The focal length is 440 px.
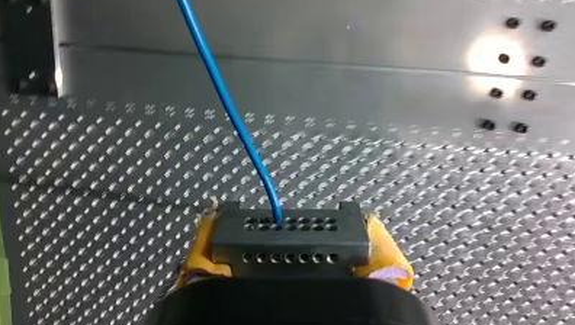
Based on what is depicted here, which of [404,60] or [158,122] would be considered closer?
[404,60]

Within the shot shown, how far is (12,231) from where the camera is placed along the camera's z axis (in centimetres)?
48.6

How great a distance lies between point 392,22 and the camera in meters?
0.394

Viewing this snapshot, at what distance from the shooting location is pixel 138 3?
0.405 m

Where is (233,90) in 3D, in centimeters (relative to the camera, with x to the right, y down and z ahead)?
(-5.3, -6.9, 42.3)

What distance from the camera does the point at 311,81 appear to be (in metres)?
0.415

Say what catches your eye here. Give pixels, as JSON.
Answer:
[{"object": "cable", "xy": [222, 95]}]

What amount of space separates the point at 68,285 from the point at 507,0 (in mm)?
537

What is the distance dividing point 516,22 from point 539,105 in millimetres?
79

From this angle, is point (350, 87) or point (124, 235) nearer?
point (350, 87)

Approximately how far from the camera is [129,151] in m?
0.449

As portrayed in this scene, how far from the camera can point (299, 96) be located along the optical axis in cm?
42.0

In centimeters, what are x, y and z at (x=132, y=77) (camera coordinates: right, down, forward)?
(-15.0, -8.2, 42.6)

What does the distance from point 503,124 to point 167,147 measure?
326mm

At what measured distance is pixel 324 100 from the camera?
420 millimetres

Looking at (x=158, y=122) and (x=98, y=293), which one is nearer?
(x=158, y=122)

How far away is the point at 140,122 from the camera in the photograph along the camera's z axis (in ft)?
1.444

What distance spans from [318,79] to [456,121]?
136mm
